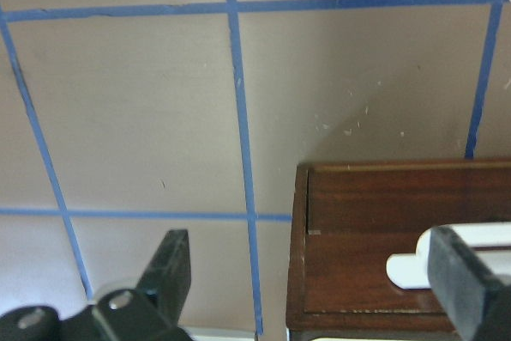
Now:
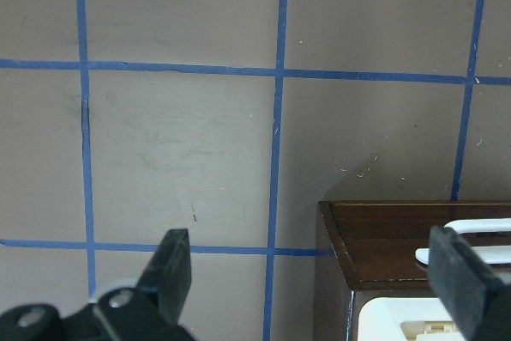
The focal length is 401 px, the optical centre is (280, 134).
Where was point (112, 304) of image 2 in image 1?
on the gripper
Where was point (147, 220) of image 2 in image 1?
[112, 186]
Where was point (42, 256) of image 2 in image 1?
[20, 221]
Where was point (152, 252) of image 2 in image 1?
[125, 216]
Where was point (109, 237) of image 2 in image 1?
[78, 203]
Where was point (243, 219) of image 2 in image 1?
[214, 183]
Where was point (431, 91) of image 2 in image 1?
[441, 17]
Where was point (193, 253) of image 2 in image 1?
[167, 218]
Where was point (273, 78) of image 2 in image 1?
[224, 15]
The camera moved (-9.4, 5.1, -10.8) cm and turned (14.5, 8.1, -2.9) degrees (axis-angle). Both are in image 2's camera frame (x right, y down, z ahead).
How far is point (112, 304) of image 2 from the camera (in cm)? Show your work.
In image 1: it moves with the camera, so can't triangulate
Estimated depth ≈ 9.5 cm
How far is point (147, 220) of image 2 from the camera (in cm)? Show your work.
In image 1: (112, 186)
Lens distortion: small
With the camera's turn undone = (112, 186) rotated by (-14.5, -8.1, 2.9) degrees = (20, 292)
Disparity in x = 20 - 147 = -127 px
Pixels from centre = 20 - 280 = -260 px
Depth = (focal length · move right - pixels from centre · move ahead) / disparity = (401 · (-9.4) - (-260) · (-10.8)) / (-127) = (-3769.4 - 2808) / (-127) = -6577.4 / (-127) = 51.8 cm
